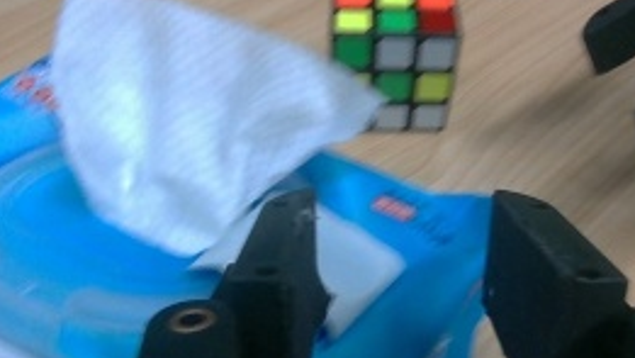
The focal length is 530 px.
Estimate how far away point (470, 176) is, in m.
0.248
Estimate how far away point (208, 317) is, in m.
0.071
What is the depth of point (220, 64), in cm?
19.6
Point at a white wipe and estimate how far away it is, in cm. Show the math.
Location: (181, 108)
Edge pixels: (146, 242), (234, 20)
Span in the image = sqrt((234 - 146)^2 + (242 - 20)^2) = 239 px
Physical span ≈ 9.2 cm
Distance = focal length * physical span / span in the image = 530 * 9.2 / 239 = 20.4 cm
